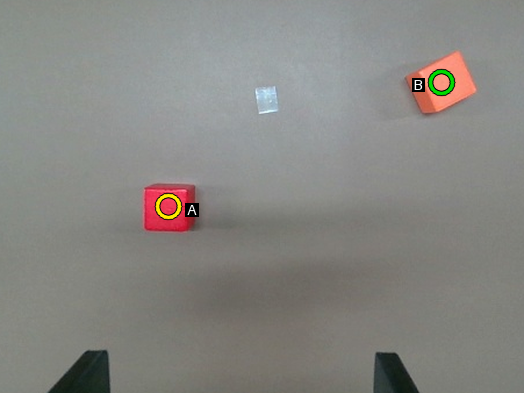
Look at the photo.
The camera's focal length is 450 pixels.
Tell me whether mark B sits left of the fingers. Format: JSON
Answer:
{"estimate": false}
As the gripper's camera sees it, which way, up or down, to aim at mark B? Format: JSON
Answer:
{"estimate": "up"}
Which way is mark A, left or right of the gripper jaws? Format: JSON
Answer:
{"estimate": "left"}
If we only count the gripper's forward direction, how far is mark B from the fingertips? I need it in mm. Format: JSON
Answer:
{"estimate_mm": 328}
